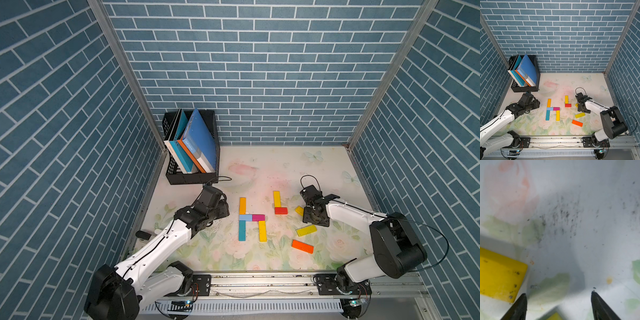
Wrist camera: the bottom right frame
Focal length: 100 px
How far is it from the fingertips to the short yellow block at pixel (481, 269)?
Around 2.7 inches.
